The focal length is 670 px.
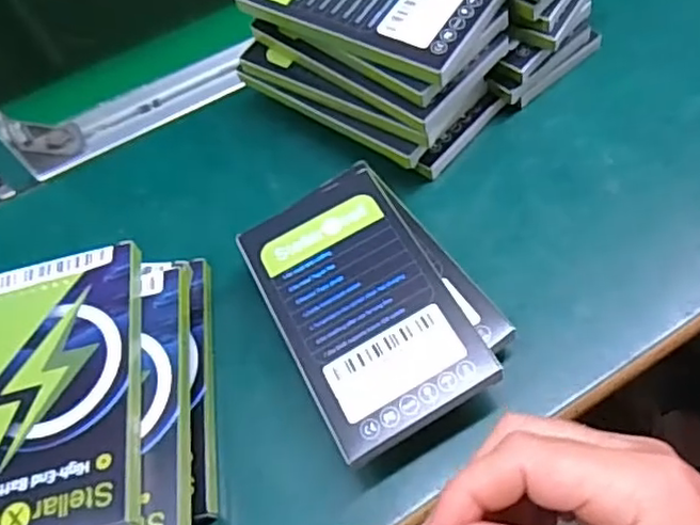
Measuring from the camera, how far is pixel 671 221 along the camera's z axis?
1.157ft

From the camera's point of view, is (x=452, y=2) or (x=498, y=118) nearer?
(x=452, y=2)

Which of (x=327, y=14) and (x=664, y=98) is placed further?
(x=664, y=98)

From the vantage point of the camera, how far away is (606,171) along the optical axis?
1.230 feet

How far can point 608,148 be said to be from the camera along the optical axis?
381 mm

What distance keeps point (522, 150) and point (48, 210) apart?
29.5 centimetres

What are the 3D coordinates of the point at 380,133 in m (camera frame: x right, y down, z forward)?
(0.019, -0.074, 0.376)

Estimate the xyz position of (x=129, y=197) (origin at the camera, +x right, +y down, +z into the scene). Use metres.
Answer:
(-0.133, -0.042, 0.433)

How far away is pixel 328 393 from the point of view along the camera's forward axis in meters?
0.308

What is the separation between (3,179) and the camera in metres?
0.440

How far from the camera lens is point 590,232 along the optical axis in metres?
0.359

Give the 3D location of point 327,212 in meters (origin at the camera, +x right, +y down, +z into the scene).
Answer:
(-0.010, -0.027, 0.351)

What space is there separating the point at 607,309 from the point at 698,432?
0.740m

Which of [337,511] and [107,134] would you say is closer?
[337,511]

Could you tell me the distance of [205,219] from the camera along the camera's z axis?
41.1 centimetres

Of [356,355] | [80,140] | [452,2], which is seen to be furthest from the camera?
[80,140]

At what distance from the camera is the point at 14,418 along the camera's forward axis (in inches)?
12.34

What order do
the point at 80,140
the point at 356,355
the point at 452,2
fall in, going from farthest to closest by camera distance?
the point at 80,140, the point at 452,2, the point at 356,355

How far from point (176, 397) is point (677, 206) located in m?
0.279

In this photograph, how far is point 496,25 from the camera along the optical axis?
1.171 ft

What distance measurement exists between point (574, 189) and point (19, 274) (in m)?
0.294

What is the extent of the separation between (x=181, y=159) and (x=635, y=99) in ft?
0.956

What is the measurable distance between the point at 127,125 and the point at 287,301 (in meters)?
0.212
